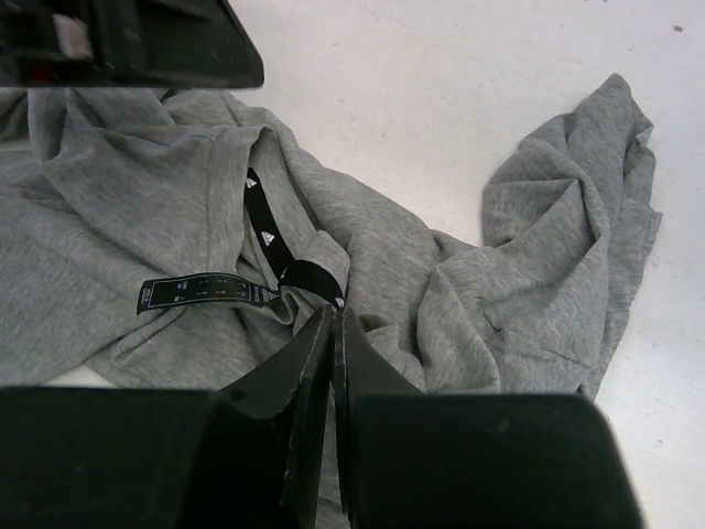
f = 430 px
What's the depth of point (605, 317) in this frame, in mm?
212 mm.
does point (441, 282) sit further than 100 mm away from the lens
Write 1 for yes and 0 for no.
1
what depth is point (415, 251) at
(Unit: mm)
224 mm.
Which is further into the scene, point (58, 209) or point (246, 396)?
Point (58, 209).
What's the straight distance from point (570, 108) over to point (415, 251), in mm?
168 mm.
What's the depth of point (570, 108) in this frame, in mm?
291 mm.
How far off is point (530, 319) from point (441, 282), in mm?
45 mm.
